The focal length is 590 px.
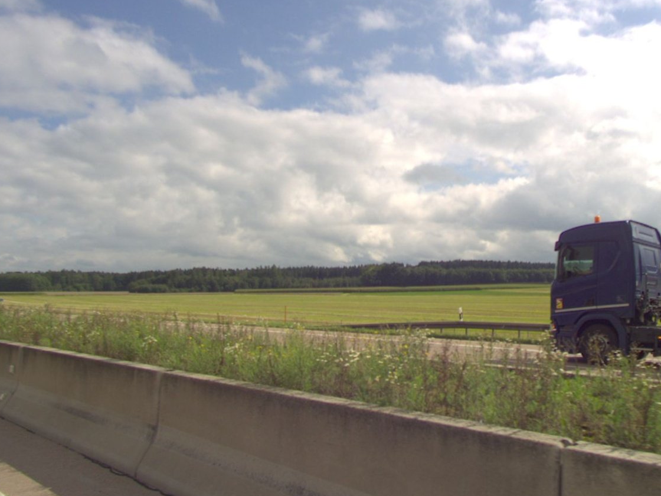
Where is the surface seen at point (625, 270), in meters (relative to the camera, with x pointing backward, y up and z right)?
(-13.04, -0.48, 6.91)

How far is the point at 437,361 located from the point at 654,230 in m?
5.89

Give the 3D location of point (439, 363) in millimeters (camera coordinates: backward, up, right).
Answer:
(-13649, -2656, 2628)

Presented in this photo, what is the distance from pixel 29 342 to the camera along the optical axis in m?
7.96

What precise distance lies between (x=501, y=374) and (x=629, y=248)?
4603 mm

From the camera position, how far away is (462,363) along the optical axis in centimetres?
1363

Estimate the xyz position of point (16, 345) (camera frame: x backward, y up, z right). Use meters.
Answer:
(-7.78, -1.19, -3.85)

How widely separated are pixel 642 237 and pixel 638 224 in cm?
32

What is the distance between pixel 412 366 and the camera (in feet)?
42.1

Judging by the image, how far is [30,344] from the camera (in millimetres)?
7762

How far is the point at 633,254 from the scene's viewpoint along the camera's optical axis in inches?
509

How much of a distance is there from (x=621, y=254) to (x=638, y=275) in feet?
1.96

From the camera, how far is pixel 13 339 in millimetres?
8496

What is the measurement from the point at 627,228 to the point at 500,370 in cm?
467

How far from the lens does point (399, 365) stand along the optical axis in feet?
42.2

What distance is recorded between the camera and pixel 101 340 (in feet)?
25.9

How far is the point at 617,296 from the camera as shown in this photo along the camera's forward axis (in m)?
13.1
